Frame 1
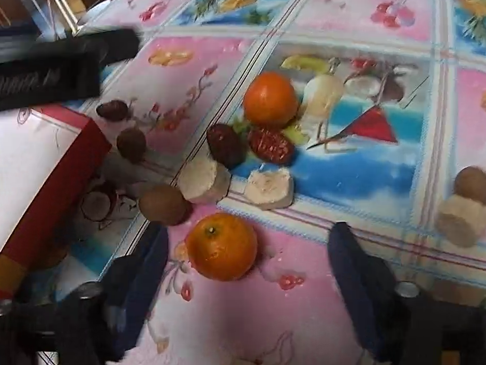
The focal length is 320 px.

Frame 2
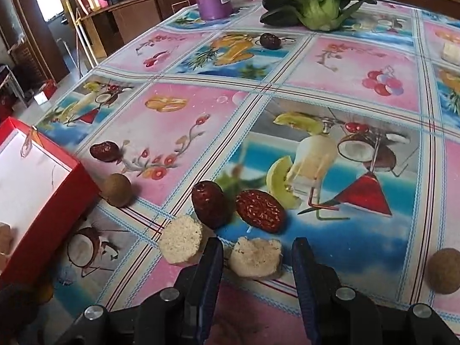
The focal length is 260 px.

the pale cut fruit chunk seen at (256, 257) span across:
2.4 cm
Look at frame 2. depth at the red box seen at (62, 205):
13.4 cm
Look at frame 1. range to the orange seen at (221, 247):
13.5 cm
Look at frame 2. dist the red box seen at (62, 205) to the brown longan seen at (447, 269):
22.2 cm
